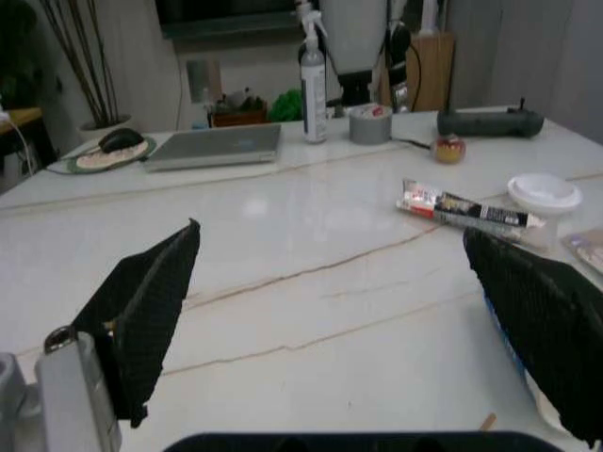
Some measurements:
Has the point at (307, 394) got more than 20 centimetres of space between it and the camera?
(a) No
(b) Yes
b
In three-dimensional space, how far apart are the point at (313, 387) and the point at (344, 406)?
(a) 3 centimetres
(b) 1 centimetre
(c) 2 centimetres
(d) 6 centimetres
a
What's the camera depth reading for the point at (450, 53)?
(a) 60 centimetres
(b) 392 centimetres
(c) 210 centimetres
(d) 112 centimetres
c
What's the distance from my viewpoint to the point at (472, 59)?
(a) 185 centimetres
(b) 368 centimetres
a
